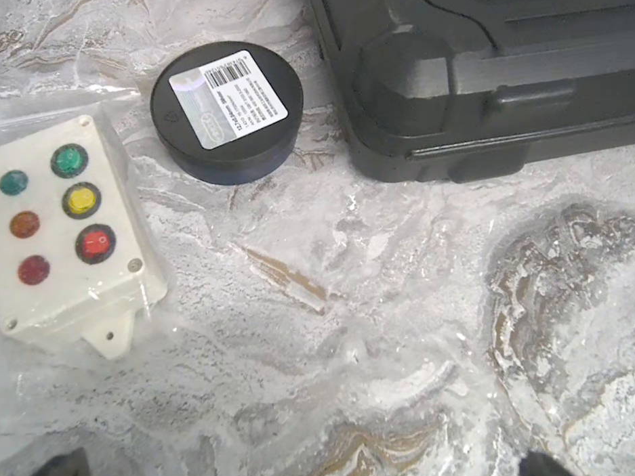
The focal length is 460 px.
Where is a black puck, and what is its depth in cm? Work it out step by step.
Location: (242, 157)
Edge pixels: (151, 113), (301, 113)
Apparent span = 301 − 151 = 150 px
True span ≈ 8.0 cm
Distance = focal length × true span ÷ apparent span = 460 × 8.0 ÷ 150 = 24.5 cm
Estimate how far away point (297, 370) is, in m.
0.203
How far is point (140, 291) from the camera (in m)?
0.189
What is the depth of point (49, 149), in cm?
20.5
